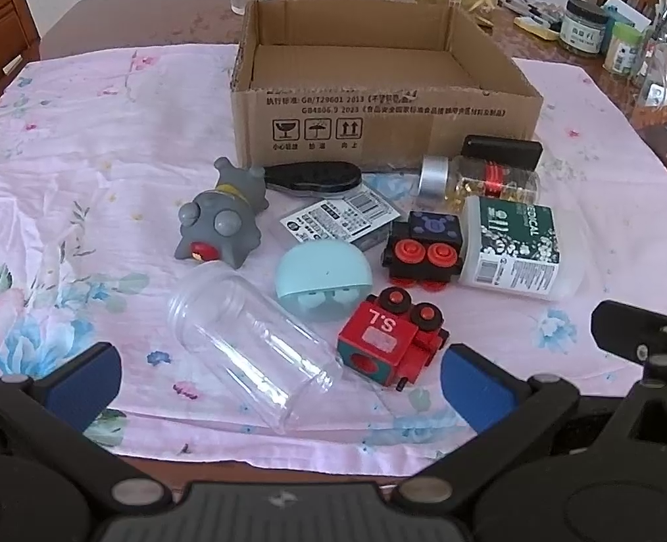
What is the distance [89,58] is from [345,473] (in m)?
0.555

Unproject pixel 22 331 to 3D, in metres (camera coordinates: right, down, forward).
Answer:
(-0.198, 0.043, 0.269)

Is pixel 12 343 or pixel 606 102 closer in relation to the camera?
pixel 12 343

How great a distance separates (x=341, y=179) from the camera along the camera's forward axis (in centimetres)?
35.8

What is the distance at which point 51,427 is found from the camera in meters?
0.071

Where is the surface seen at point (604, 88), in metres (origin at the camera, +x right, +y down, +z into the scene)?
(0.387, -0.243, 0.577)

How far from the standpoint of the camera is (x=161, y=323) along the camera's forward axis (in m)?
0.288

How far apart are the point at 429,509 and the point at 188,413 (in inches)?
8.44

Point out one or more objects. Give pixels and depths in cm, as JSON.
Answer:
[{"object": "white bottle", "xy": [518, 246], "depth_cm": 29.8}, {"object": "open cardboard box", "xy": [383, 112], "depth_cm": 35.5}, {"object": "grey figurine", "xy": [222, 223], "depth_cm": 30.1}, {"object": "worktop", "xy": [130, 16], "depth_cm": 63.3}, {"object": "red toy train", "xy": [390, 339], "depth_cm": 26.3}, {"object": "pale blue dome toy", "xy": [324, 280], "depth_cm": 29.1}]

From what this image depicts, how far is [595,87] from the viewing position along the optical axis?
57.1cm

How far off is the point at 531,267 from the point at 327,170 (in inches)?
6.60

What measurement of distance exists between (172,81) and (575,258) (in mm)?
429

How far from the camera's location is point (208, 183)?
375 millimetres

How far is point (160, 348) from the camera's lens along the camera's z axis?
10.86 inches

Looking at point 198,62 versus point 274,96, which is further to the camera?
point 198,62

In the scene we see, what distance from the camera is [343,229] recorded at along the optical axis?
0.341 m

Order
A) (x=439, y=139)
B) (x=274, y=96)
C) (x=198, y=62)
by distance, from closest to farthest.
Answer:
(x=274, y=96) → (x=439, y=139) → (x=198, y=62)

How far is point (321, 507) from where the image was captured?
5.9cm
